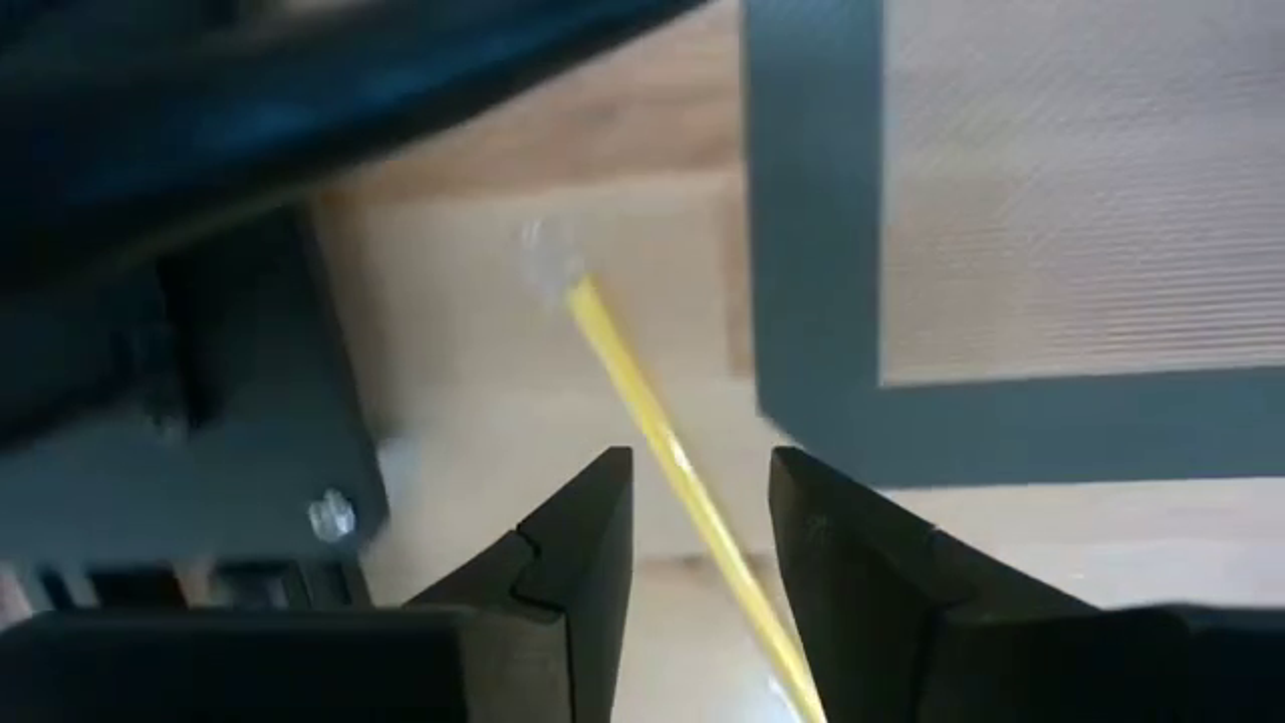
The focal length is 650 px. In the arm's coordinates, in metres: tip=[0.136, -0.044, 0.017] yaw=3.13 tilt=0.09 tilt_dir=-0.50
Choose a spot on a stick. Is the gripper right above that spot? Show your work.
Stick: pixel (653, 420)
Where the gripper would land: (705, 396)
Error right in the picture ≈ -0.012 m
Error up in the picture ≈ -0.006 m
Picture right, in the arm's axes = (cos(yaw), sin(yaw)) = (cos(3.13), sin(3.13)) = (-1.000, 0.012)
Picture up, in the arm's axes = (-sin(yaw), cos(yaw)) = (-0.012, -1.000)
Move = error right · picture right + error up · picture up = -0.012 · (-1.000, 0.012) + (-0.006) · (-0.012, -1.000) = (0.012, 0.006) m
New position = tip + move = (0.136, -0.044) + (0.012, 0.006) = (0.148, -0.038) m
Length of the move = √(0.012² + 0.006²) = 0.013 m
Lined up (within 0.02 m)? 0.013 < 0.02, so yes
